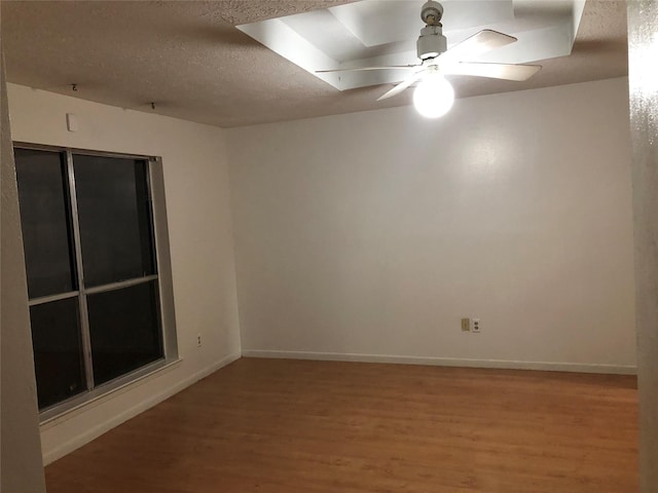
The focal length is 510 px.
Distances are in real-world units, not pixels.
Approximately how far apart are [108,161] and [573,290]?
399 cm

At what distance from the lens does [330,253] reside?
5133mm

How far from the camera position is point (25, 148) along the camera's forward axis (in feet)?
10.9

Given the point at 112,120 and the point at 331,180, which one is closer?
the point at 112,120

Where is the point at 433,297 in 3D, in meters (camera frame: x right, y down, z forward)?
(0.98, 0.48, 4.81)

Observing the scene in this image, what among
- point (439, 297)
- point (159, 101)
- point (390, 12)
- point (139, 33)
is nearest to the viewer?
point (139, 33)

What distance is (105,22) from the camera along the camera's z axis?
228 cm

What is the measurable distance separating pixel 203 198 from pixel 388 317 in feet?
7.01

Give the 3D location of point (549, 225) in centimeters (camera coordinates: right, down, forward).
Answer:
(190, -18, 442)

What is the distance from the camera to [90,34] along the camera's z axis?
2418mm

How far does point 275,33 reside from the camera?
2859 mm

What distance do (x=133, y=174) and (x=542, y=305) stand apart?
146 inches

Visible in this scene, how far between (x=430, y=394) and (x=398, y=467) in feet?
3.87

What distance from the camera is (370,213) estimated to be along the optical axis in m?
4.95

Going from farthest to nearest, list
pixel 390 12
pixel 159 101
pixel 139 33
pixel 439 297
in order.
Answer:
1. pixel 439 297
2. pixel 159 101
3. pixel 390 12
4. pixel 139 33

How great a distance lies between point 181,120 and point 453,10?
2611 millimetres

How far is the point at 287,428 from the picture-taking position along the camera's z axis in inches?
143

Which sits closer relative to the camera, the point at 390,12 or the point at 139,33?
the point at 139,33

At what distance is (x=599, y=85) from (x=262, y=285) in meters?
3.60

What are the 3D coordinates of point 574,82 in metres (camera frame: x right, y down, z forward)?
(2.00, -1.34, 4.21)

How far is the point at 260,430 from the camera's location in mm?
3637

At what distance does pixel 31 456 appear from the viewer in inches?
35.3
